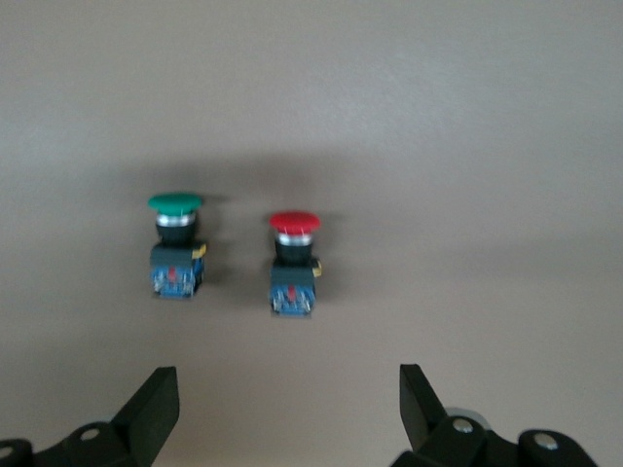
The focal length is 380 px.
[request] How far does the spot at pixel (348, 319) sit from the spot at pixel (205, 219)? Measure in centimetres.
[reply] 15
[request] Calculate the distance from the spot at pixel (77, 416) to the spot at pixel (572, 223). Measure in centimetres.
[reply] 48
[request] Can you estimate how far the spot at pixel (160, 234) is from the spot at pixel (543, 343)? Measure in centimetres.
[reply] 34
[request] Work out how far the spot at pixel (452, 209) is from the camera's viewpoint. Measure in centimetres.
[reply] 31
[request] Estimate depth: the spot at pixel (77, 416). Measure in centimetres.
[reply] 36
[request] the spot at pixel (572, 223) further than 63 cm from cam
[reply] no
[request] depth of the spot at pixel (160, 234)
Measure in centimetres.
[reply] 29
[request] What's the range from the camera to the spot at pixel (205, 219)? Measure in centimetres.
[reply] 31
